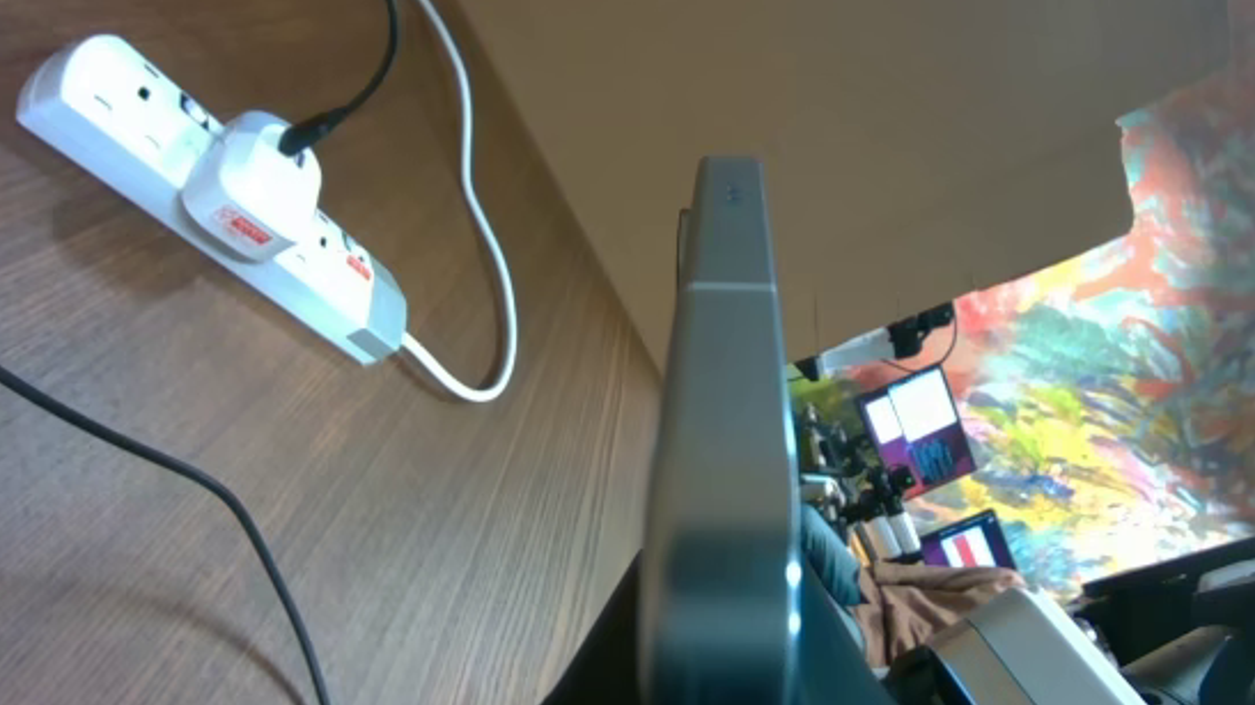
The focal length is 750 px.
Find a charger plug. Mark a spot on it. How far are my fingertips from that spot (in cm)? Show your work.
Where the fingertips would meet: pixel (707, 584), depth ≈ 9.5 cm
Charger plug: pixel (251, 191), depth ≈ 33.1 cm
Forward = object depth − fingertip depth = 33.1 − 9.5 = 23.6 cm
Right of the fingertips ≈ -20.7 cm
Down from the fingertips ≈ -9.2 cm
Total distance = √(forward² + right² + down²) = √(23.6² + (-20.7)² + (-9.2)²) = 32.7 cm
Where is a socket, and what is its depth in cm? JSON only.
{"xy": [104, 109], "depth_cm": 31.0}
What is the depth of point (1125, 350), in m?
2.857
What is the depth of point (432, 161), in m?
0.628
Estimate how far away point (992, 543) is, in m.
2.589
